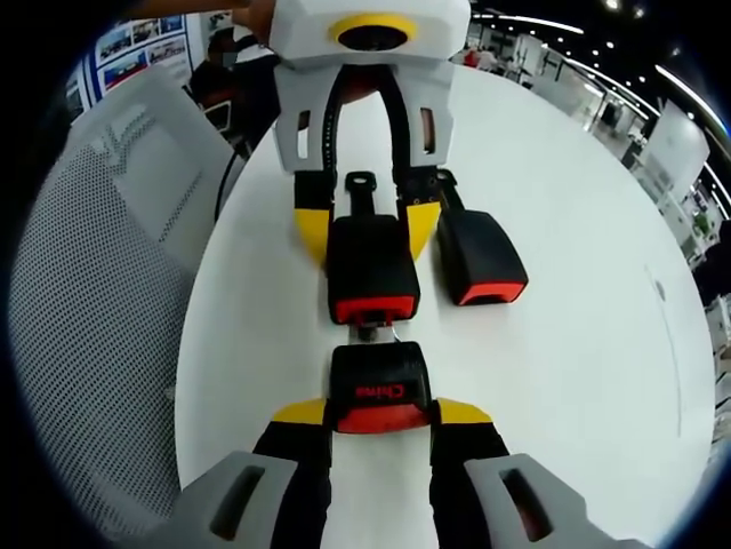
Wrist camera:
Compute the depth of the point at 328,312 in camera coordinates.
16.2 centimeters
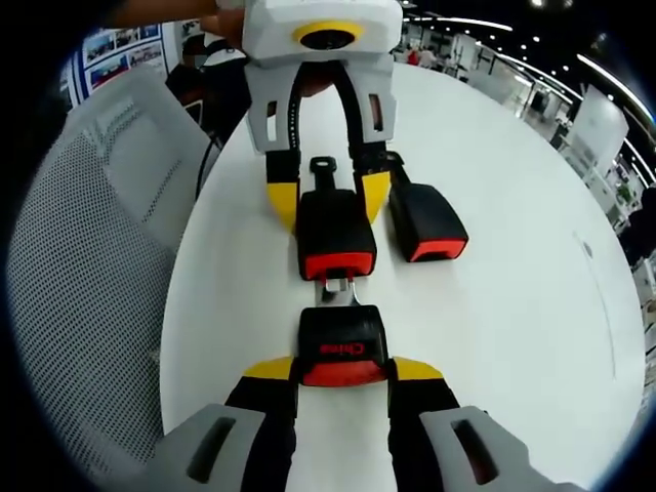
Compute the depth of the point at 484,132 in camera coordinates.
36.7 centimeters
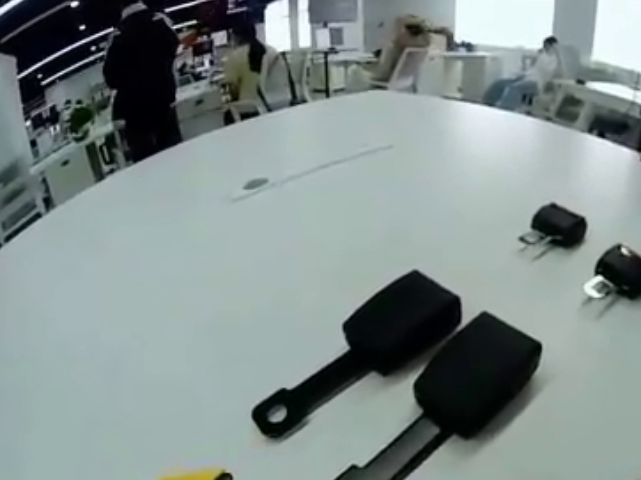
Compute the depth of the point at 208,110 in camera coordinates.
294.4 centimeters
